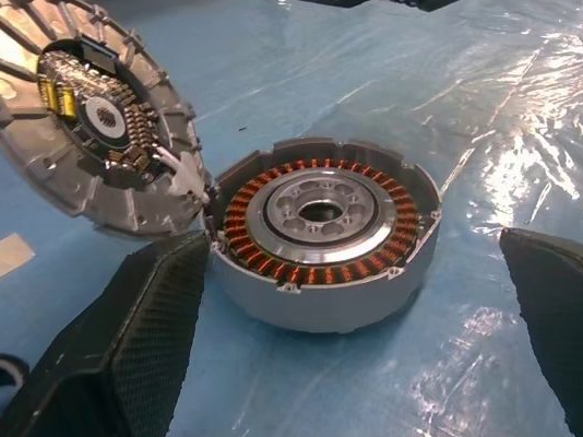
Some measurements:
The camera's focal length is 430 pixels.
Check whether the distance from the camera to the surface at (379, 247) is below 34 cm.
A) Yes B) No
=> A) Yes
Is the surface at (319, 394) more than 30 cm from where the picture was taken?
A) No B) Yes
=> A) No
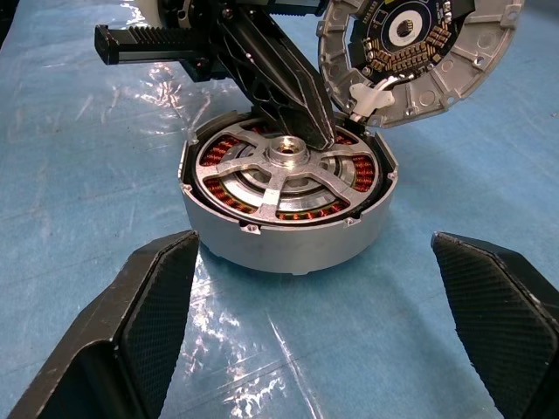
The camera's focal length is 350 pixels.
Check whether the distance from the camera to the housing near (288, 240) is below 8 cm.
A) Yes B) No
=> B) No
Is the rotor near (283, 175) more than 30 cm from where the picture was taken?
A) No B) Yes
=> A) No
